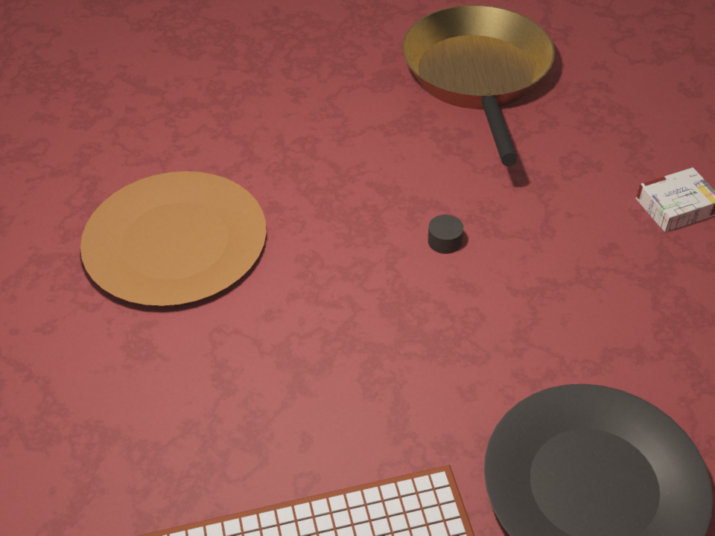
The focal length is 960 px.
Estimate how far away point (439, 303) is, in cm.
123.1
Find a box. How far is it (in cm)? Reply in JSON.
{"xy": [678, 199], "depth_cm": 130.9}
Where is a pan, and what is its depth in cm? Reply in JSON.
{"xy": [479, 61], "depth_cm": 156.1}
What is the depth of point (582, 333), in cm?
119.6
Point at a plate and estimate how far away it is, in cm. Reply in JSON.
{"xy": [173, 238], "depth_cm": 130.8}
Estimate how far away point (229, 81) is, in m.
1.542
